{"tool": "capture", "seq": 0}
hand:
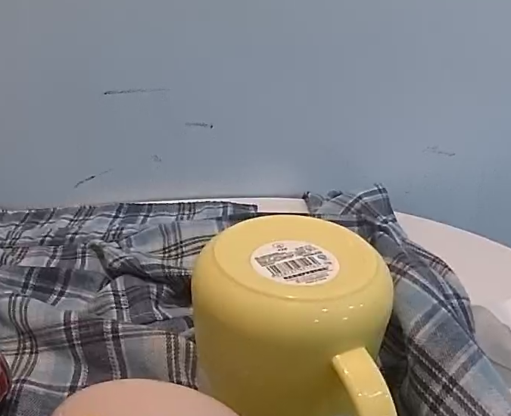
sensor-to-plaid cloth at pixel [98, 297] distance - 27 centimeters
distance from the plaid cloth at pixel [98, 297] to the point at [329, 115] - 27 centimeters
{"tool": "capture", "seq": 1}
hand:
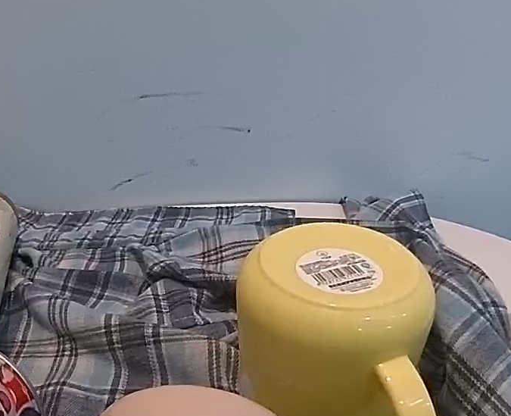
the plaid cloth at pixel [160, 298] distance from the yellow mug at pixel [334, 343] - 16 centimeters
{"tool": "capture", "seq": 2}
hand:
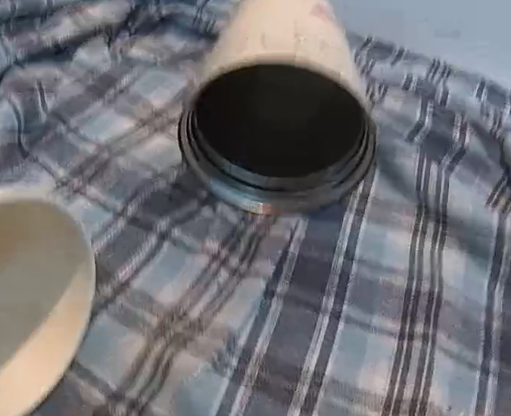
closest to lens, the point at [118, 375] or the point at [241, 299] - the point at [118, 375]
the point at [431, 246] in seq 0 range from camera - 39 centimeters
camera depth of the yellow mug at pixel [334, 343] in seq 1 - 15 centimeters
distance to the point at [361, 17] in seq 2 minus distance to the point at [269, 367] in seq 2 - 20 centimeters
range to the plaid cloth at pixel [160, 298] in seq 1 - 29 centimeters
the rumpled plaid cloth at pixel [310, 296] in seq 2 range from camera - 19 centimeters
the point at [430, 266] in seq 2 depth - 21 centimeters
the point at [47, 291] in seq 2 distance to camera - 16 centimeters
